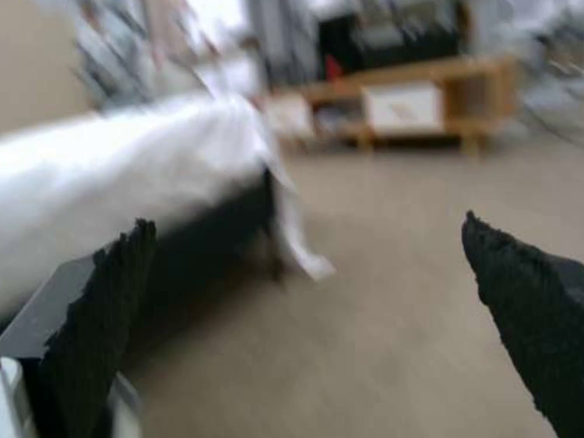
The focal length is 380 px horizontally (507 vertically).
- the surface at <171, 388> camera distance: 1.0 meters
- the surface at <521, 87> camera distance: 3.0 meters
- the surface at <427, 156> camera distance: 2.4 meters
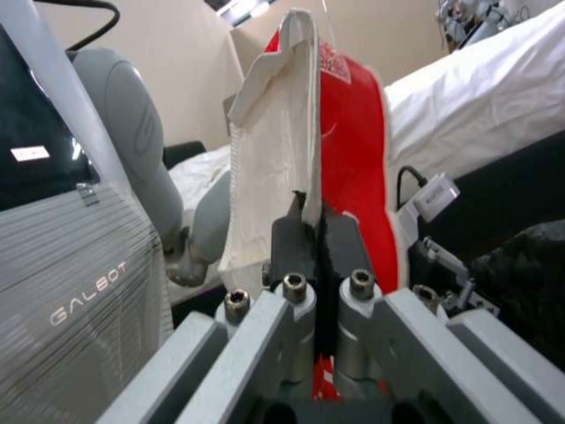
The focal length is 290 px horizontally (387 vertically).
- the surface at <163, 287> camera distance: 0.2 meters
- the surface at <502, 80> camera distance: 0.7 meters
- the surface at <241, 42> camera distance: 3.7 meters
